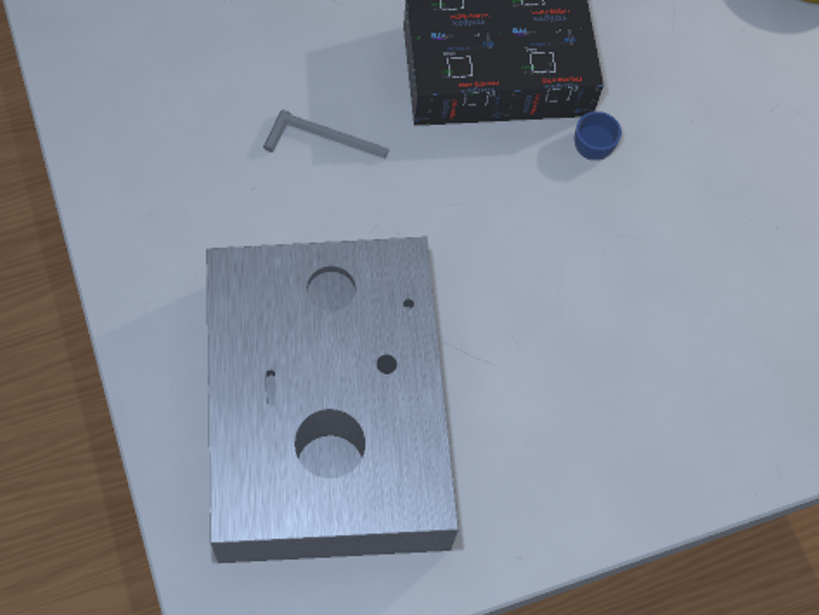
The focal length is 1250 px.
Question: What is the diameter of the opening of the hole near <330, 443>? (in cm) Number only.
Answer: 4.2

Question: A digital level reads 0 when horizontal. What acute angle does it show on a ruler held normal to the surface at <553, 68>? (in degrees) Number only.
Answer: 90

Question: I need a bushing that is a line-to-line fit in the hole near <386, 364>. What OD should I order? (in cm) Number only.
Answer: 1.3

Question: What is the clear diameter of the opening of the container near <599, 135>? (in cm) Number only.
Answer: 2.8

